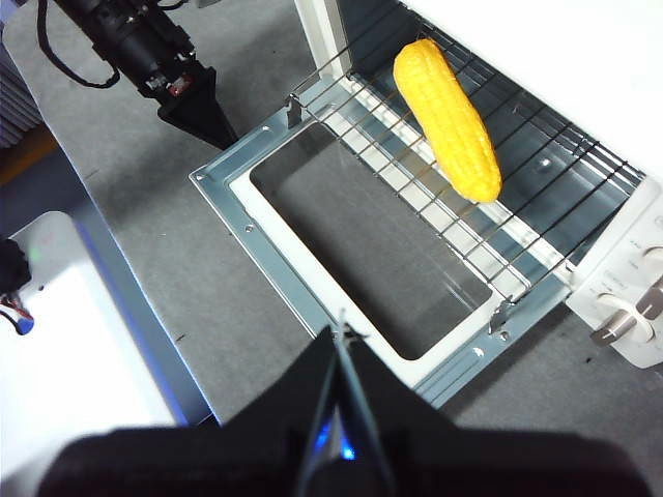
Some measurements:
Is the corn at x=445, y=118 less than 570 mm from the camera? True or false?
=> True.
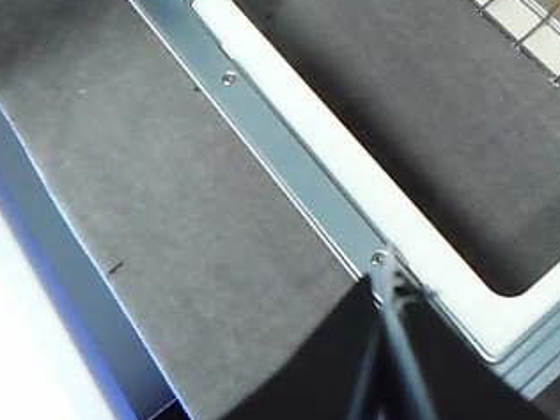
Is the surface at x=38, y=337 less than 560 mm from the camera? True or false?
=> True.
